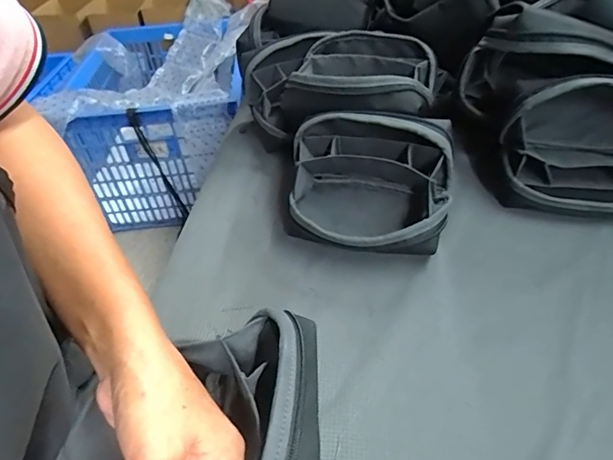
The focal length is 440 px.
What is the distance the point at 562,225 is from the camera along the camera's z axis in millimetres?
477

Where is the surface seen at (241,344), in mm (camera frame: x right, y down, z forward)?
(-44, 77, 295)

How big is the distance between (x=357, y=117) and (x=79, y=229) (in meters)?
0.304

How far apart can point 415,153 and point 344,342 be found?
0.210 metres

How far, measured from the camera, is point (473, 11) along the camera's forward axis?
567mm

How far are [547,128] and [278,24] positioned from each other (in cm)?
50.9

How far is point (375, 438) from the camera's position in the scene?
1.080 feet

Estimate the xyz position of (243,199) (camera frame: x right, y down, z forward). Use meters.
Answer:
(-0.081, -0.039, 0.565)

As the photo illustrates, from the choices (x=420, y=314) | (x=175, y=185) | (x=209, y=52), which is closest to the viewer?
(x=420, y=314)

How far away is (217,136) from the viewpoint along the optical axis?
1.599 meters

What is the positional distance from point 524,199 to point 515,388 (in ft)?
0.756

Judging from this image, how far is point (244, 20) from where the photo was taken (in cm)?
240.8

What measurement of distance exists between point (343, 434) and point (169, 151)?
1576 mm

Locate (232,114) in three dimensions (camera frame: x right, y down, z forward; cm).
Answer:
(-27.0, -42.4, 160.0)

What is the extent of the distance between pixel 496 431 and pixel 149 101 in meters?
2.029

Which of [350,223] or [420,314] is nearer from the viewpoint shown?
[420,314]

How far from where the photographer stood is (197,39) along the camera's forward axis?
8.370 ft

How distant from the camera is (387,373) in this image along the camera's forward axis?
1.177 ft

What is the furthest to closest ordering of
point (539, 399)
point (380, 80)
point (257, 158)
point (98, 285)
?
point (257, 158), point (380, 80), point (539, 399), point (98, 285)

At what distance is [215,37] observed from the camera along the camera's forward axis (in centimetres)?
250.8

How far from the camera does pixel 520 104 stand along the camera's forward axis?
1.483 ft

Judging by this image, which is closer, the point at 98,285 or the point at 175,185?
the point at 98,285

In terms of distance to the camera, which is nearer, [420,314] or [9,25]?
[9,25]
